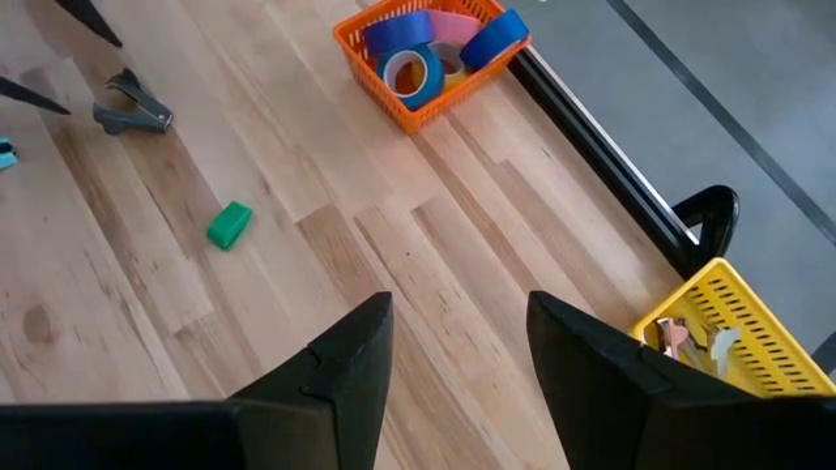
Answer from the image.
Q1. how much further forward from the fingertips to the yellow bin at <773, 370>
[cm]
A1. approx. 20.1 cm

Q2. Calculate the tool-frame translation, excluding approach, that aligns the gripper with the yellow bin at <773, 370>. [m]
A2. 0.287 m to the right, 0.179 m down

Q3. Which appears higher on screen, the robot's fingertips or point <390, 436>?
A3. the robot's fingertips

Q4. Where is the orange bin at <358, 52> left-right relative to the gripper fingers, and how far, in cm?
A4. 7.4 cm to the left

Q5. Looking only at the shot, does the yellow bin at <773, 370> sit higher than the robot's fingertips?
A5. no

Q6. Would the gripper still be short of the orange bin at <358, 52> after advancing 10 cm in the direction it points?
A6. yes

